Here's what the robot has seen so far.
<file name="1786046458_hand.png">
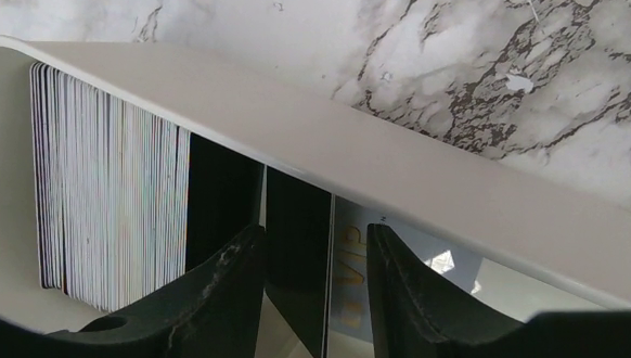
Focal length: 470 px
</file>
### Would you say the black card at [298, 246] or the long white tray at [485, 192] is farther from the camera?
black card

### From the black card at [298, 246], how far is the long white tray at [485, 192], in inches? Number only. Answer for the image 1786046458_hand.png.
3.1

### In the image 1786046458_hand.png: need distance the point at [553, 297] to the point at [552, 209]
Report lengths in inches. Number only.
2.1

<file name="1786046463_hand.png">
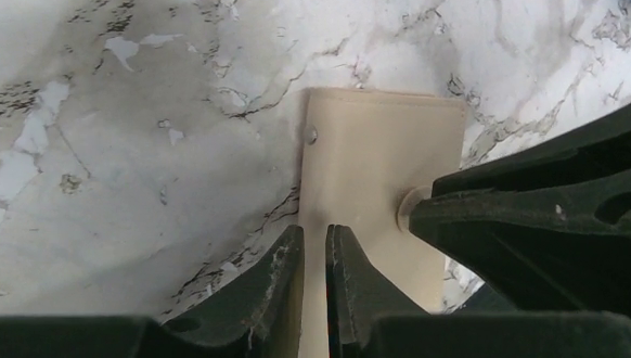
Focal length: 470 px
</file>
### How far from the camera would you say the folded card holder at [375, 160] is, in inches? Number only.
6.6

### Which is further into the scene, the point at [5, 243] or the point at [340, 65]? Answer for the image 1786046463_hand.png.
point at [340, 65]

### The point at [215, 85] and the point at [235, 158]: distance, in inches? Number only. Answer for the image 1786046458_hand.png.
1.1

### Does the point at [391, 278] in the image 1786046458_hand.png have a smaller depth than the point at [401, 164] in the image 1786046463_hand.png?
yep

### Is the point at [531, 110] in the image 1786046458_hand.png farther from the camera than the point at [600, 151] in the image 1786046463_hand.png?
yep

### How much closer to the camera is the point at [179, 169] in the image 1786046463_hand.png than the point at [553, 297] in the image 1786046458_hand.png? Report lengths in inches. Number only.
0.9

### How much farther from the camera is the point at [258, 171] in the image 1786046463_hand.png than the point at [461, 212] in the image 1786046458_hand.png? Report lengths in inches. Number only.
2.1

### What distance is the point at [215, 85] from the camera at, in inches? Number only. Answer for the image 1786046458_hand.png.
6.0

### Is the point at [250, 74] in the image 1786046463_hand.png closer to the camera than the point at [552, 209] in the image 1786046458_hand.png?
nope

